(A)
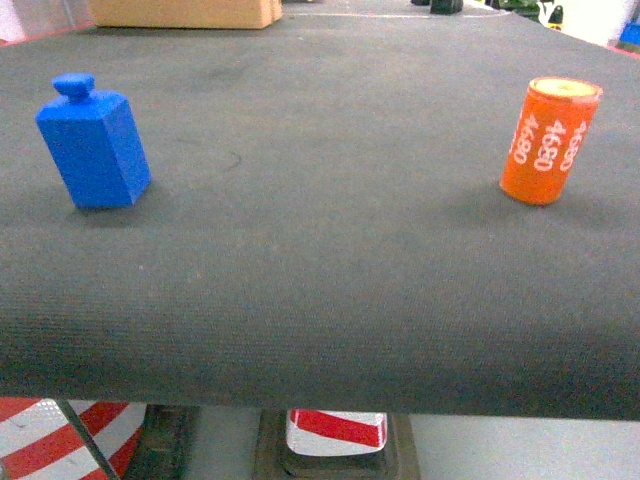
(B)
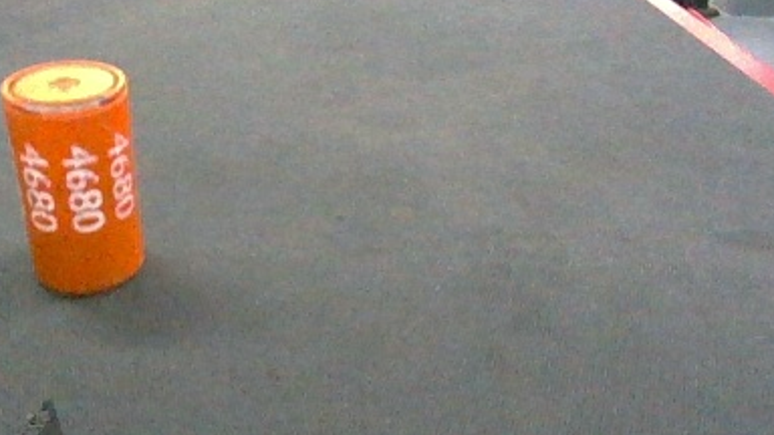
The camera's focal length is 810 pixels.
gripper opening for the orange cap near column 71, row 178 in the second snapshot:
46 mm
